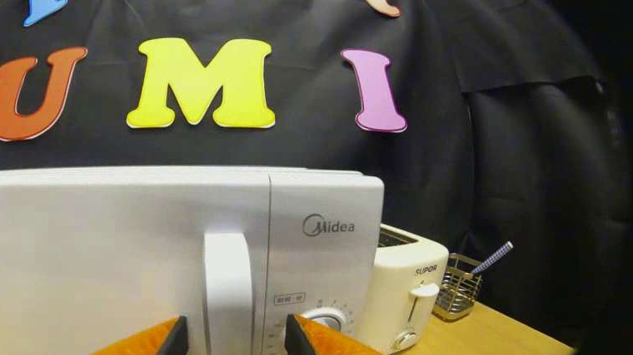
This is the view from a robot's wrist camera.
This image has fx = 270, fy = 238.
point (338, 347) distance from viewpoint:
10 centimeters.
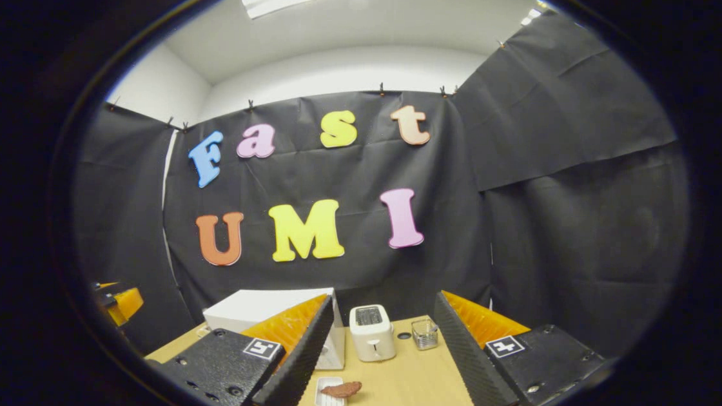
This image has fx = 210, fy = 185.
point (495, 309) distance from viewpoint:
77 centimeters.
